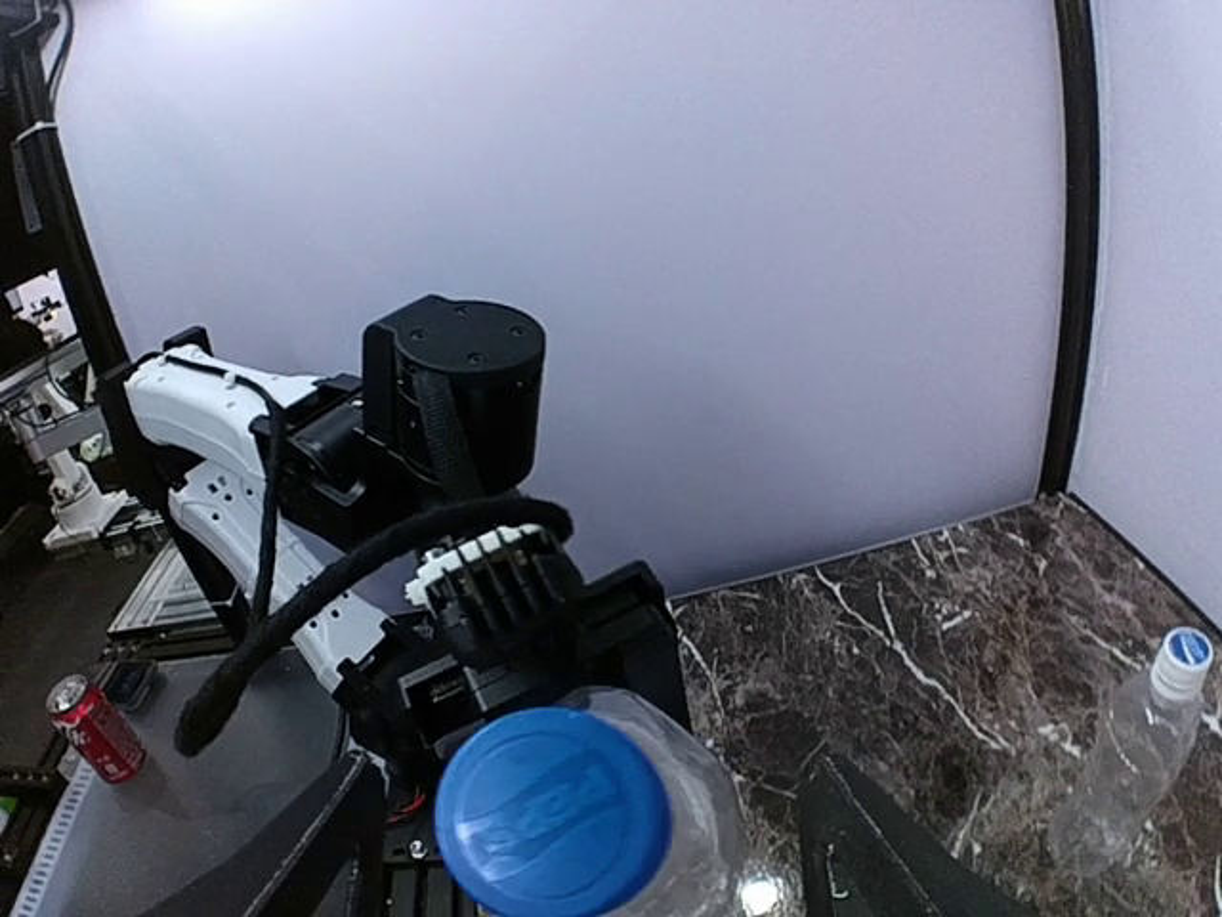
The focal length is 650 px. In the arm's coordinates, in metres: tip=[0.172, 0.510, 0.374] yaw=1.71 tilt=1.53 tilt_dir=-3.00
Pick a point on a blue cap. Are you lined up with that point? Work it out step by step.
Blue cap: pixel (554, 810)
Where the gripper would land if it went straight down: (595, 792)
Offset right in the picture ≈ -0.003 m
Offset up in the picture ≈ -0.013 m
Picture right, in the arm's axes = (cos(yaw), sin(yaw)) = (cos(1.71), sin(1.71)) = (-0.139, 0.990)
Picture up, in the arm's axes = (-sin(yaw), cos(yaw)) = (-0.990, -0.139)
Move = offset right × picture right + offset up × picture up = -0.003 × (-0.139, 0.990) + (-0.013) × (-0.990, -0.139) = (0.013, -0.001) m
Goal = tip + move = (0.172, 0.510) + (0.013, -0.001) = (0.185, 0.509) m
Length of the move = √(0.013² + (-0.001)²) = 0.013 m
Lined up (within 0.02 m)? 0.013 < 0.02, so yes
